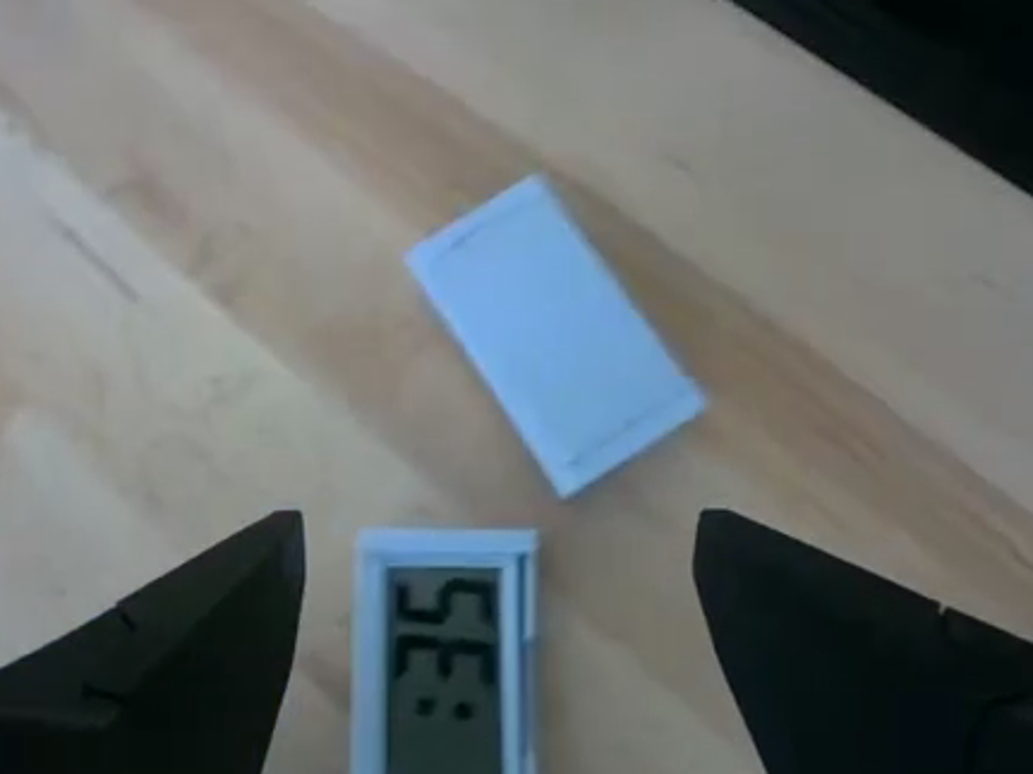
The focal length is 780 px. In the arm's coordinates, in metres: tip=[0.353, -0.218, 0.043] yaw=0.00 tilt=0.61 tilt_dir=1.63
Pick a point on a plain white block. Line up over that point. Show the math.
Plain white block: pixel (552, 331)
Spot straight below the gripper: (497, 555)
Offset right in the picture ≈ 0.012 m
Offset up in the picture ≈ 0.044 m
Picture right, in the arm's axes = (cos(yaw), sin(yaw)) = (cos(0.00), sin(0.00)) = (1.000, 0.000)
Picture up, in the arm's axes = (-sin(yaw), cos(yaw)) = (0.000, 1.000)
Move = offset right * picture right + offset up * picture up = 0.012 * (1.000, 0.000) + 0.044 * (0.000, 1.000) = (0.012, 0.044) m
New position = tip + move = (0.353, -0.218) + (0.012, 0.044) = (0.365, -0.174) m
Distance to move = sqrt(0.012^2 + 0.044^2) = 0.046 m
Lined up before moving (within 0.02 m)? 0.046 >= 0.02, so no
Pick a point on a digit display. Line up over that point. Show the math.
Digit display: pixel (444, 686)
Spot straight below the gripper: (497, 555)
Offset right in the picture ≈ -0.010 m
Offset up in the picture ≈ -0.024 m
Picture right, in the arm's axes = (cos(yaw), sin(yaw)) = (cos(0.00), sin(0.00)) = (1.000, 0.000)
Picture up, in the arm's axes = (-sin(yaw), cos(yaw)) = (0.000, 1.000)
Move = offset right * picture right + offset up * picture up = -0.010 * (1.000, 0.000) + (-0.024) * (0.000, 1.000) = (-0.010, -0.024) m
New position = tip + move = (0.353, -0.218) + (-0.010, -0.024) = (0.343, -0.242) m
Distance to move = sqrt((-0.010)^2 + (-0.024)^2) = 0.026 m
Lined up before moving (within 0.02 m)? 0.026 >= 0.02, so no
